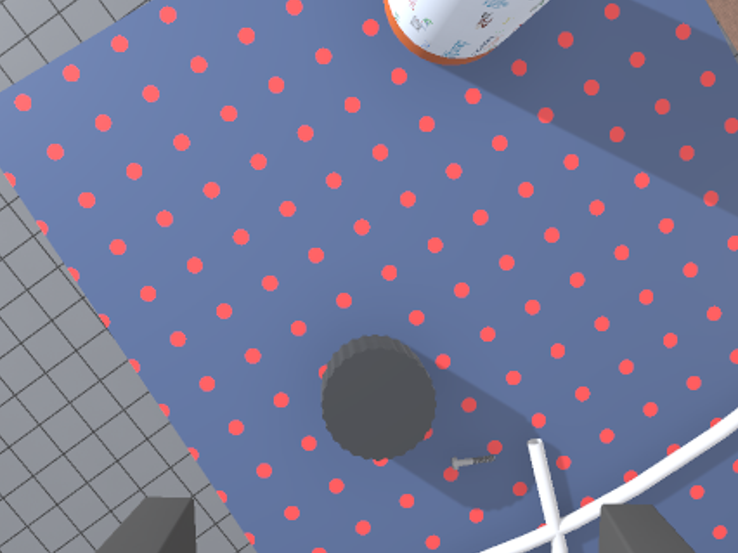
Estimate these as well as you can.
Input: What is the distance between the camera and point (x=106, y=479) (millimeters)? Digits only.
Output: 309
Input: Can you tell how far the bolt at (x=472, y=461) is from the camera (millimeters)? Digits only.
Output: 315
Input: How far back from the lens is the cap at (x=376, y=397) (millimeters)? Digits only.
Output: 284
